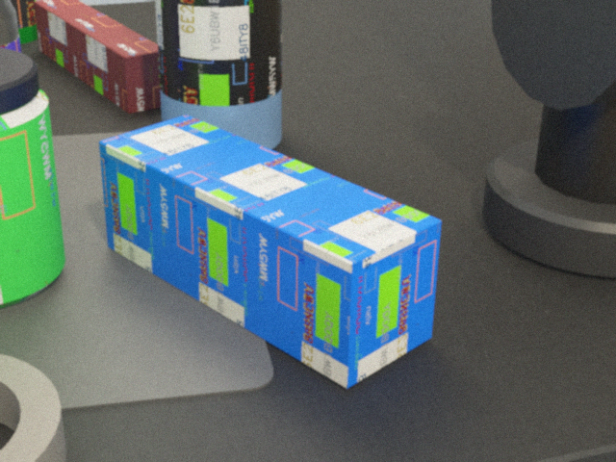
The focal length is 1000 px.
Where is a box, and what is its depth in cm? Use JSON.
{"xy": [100, 53], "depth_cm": 80.3}
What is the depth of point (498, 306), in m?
0.536
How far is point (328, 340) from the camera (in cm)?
46.3
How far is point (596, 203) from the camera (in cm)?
57.1
